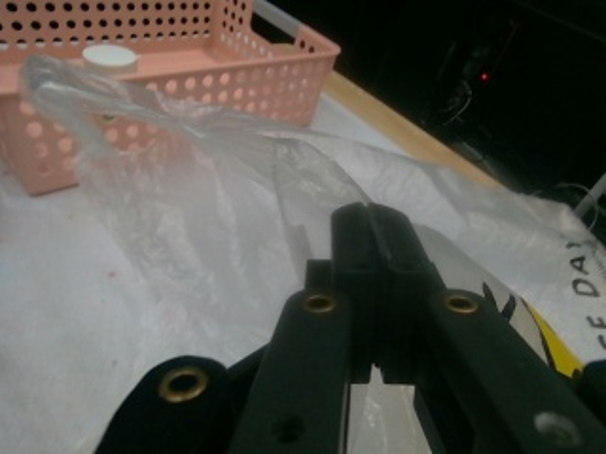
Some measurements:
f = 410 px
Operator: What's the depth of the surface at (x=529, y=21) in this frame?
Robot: 915 mm
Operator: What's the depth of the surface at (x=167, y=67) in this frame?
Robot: 470 mm
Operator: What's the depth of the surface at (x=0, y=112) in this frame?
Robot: 245 mm
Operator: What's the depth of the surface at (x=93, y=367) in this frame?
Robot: 217 mm
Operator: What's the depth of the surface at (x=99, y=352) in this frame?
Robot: 223 mm
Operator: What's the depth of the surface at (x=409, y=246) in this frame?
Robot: 88 mm
